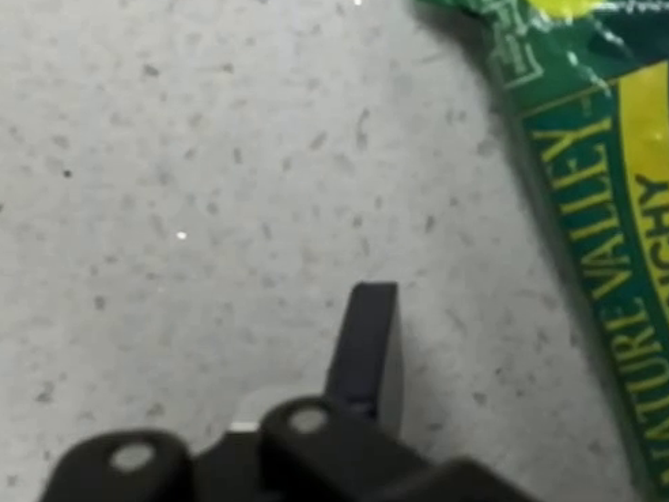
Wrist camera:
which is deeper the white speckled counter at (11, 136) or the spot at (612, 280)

white speckled counter at (11, 136)

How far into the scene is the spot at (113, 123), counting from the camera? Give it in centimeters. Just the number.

18.2

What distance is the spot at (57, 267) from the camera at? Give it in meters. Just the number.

0.188

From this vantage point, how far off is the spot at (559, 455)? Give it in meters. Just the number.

0.178

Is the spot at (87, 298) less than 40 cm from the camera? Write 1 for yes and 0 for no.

1

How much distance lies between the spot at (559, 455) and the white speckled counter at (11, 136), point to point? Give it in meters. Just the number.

0.113

